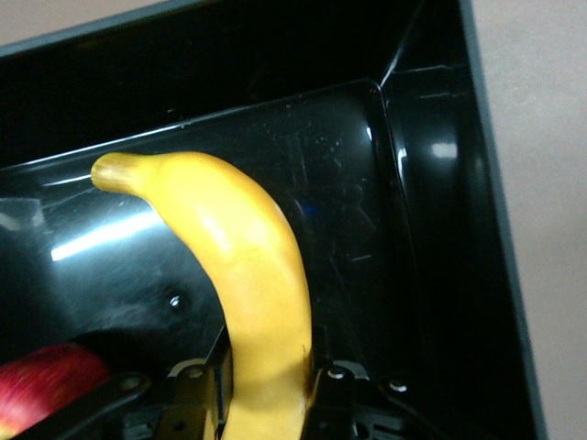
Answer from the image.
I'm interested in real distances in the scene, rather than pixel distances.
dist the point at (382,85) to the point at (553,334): 0.180 meters
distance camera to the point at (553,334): 0.211 meters
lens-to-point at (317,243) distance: 0.212 meters
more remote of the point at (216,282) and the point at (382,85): the point at (382,85)
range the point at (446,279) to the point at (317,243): 0.074 meters
